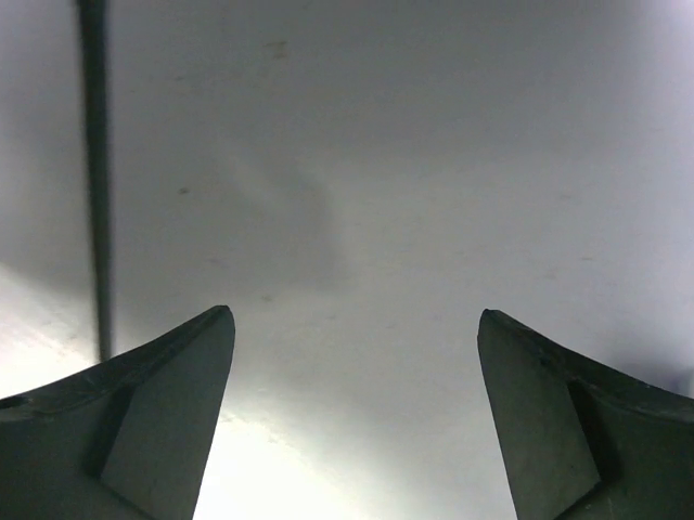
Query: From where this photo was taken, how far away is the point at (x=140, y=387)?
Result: About 0.087 m.
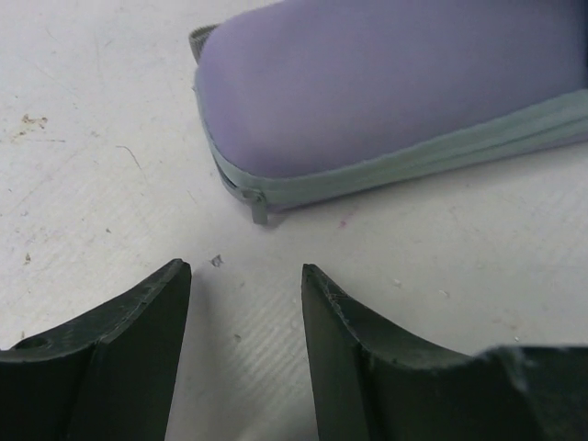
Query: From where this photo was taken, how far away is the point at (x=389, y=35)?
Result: About 0.127 m.
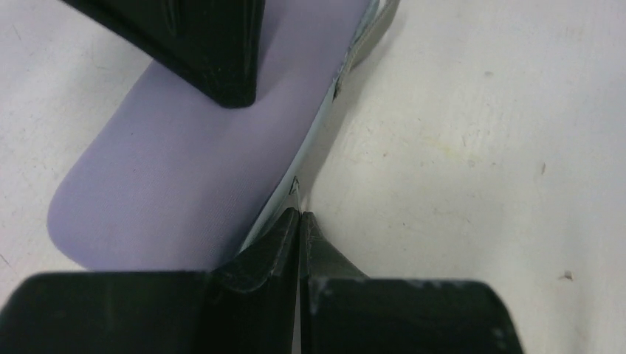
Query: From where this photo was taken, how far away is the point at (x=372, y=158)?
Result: About 0.162 m.
